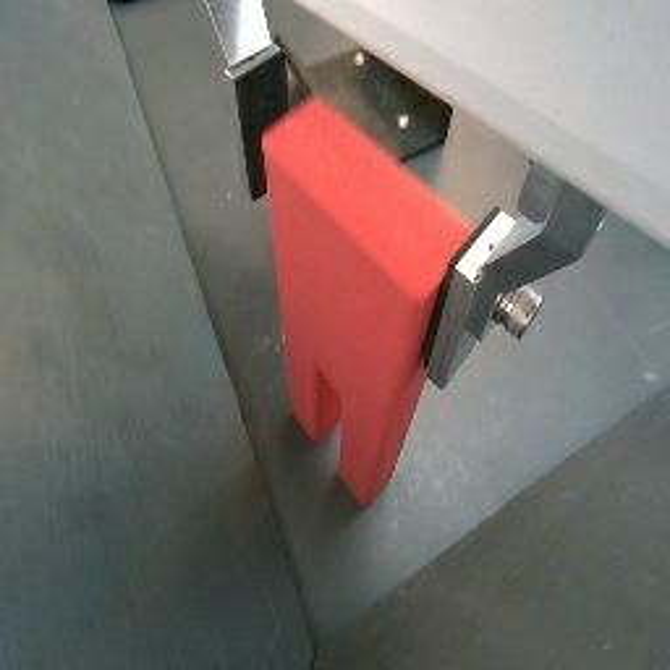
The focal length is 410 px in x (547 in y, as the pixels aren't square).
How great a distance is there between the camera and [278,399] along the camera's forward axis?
25.3 centimetres

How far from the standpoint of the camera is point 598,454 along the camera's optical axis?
8.87 inches

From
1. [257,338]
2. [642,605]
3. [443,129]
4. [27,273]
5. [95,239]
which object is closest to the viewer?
[642,605]

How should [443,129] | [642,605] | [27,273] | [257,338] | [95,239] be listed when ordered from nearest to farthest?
[642,605] → [27,273] → [95,239] → [257,338] → [443,129]

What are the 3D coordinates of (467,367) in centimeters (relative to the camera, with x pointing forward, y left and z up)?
(26.2, -9.0, -1.6)

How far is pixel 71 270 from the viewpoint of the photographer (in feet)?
0.680

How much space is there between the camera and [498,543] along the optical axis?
20.1 cm

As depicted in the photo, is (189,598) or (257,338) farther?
(257,338)

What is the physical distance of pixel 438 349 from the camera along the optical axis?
120 millimetres

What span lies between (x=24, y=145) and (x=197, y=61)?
0.681 ft

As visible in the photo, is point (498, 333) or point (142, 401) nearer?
point (142, 401)

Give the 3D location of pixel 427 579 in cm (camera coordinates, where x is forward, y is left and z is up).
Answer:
(20.1, -5.0, -9.1)

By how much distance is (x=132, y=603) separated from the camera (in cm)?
14.8

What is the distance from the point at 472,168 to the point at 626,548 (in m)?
0.238

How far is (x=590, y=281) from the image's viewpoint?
29.2cm

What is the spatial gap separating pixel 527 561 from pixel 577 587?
0.022 meters

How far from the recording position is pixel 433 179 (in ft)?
1.090

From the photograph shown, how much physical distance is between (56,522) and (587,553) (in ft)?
0.706

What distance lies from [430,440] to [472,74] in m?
0.193

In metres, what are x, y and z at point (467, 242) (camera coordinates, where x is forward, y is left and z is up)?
(0.101, -0.035, 0.017)

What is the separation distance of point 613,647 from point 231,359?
8.46 inches

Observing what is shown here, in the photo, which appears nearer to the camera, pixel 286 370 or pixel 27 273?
pixel 27 273

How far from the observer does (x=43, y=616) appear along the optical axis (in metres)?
0.129
